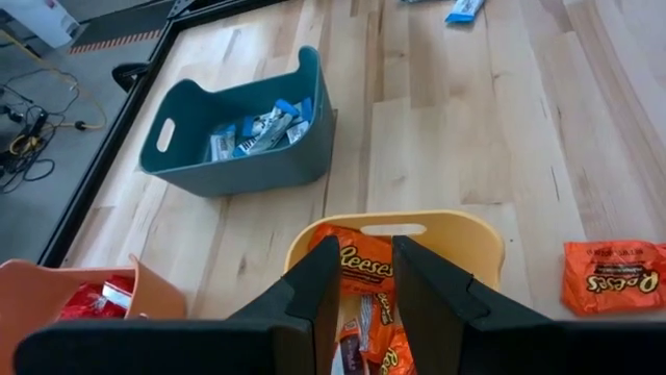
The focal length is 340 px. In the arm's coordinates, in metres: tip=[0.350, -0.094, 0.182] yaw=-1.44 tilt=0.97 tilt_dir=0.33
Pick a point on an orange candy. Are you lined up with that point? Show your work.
Orange candy: at (363, 265)
Where the gripper would land if lowered vertically: (416, 347)
Gap right in the picture: about -0.027 m
Gap up in the picture: about 0.048 m
Picture right, in the arm's axes = (cos(yaw), sin(yaw)) = (cos(-1.44), sin(-1.44)) = (0.130, -0.991)
Picture up, in the arm's axes = (-sin(yaw), cos(yaw)) = (0.991, 0.130)
Move = gap right * picture right + gap up * picture up = -0.027 * (0.130, -0.991) + 0.048 * (0.991, 0.130) = (0.044, 0.033) m
Target = tip + move = (0.350, -0.094) + (0.044, 0.033) = (0.394, -0.061) m
Distance to move = sqrt(0.044^2 + 0.033^2) = 0.055 m
Lined up (within 0.02 m)? 0.055 >= 0.02, so no
